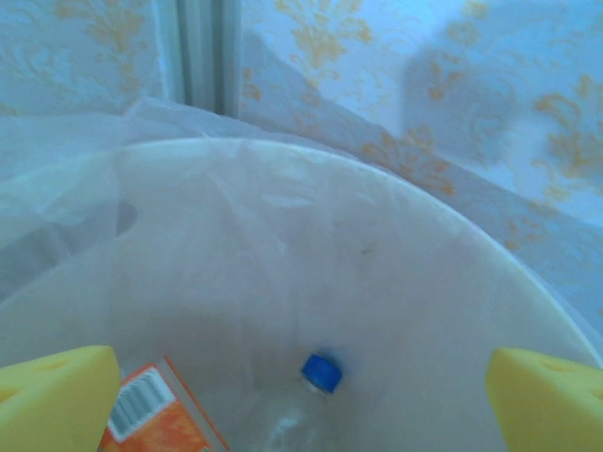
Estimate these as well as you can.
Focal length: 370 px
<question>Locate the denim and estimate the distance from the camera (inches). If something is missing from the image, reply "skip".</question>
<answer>skip</answer>
